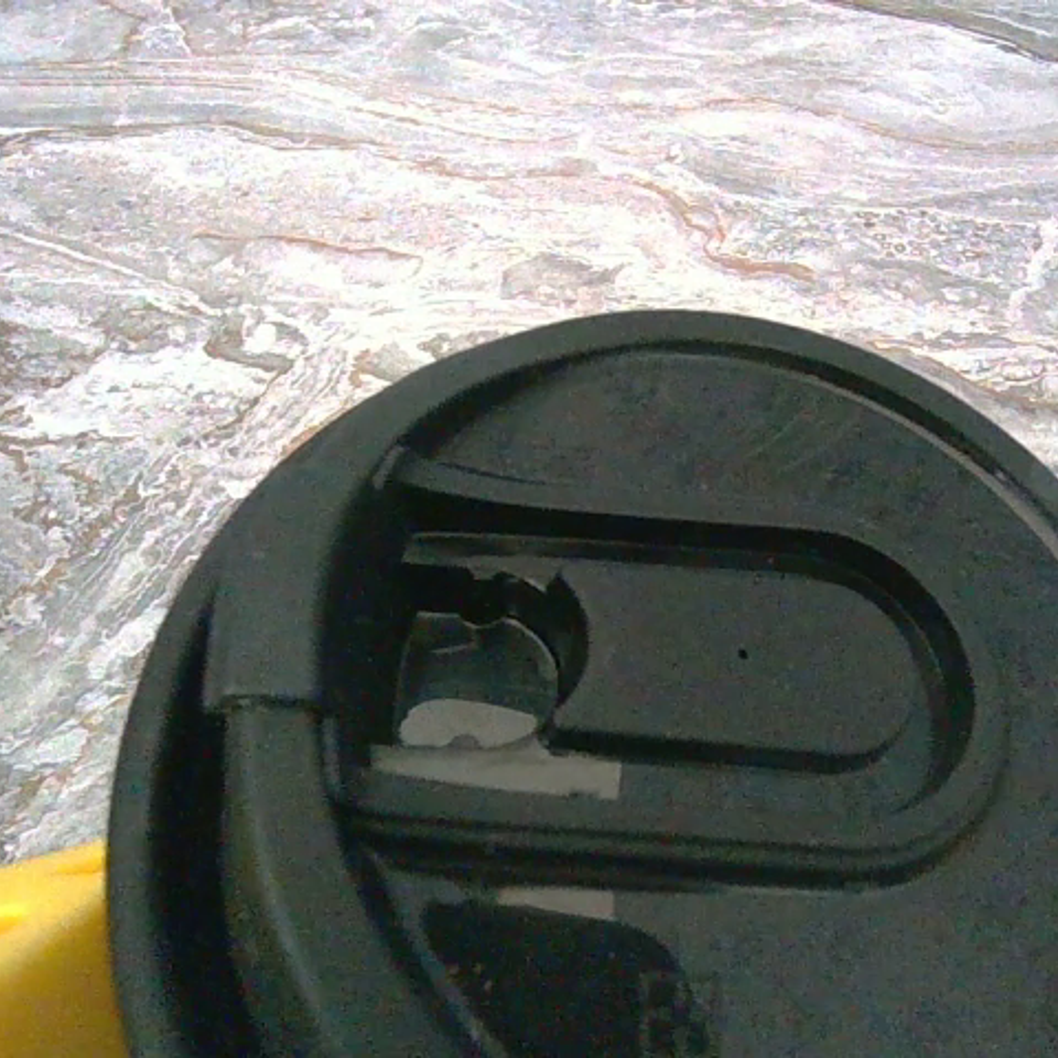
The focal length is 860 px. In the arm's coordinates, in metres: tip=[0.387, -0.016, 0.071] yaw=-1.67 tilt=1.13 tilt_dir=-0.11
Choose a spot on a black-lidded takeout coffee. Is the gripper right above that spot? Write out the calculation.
Black-lidded takeout coffee: at (679, 728)
Where the gripper would land: (669, 855)
Gap right in the picture ≈ 0.000 m
Gap up in the picture ≈ 0.001 m
Picture right, in the arm's axes = (cos(yaw), sin(yaw)) = (cos(-1.67), sin(-1.67)) = (-0.099, -0.995)
Picture up, in the arm's axes = (-sin(yaw), cos(yaw)) = (0.995, -0.099)
Move = gap right × picture right + gap up × picture up = 0.000 × (-0.099, -0.995) + 0.001 × (0.995, -0.099) = (0.001, 0.000) m
New position = tip + move = (0.387, -0.016) + (0.001, 0.000) = (0.388, -0.016) m
Length of the move = √(0.001² + 0.000²) = 0.001 m
Lined up (within 0.02 m)? 0.001 < 0.02, so yes
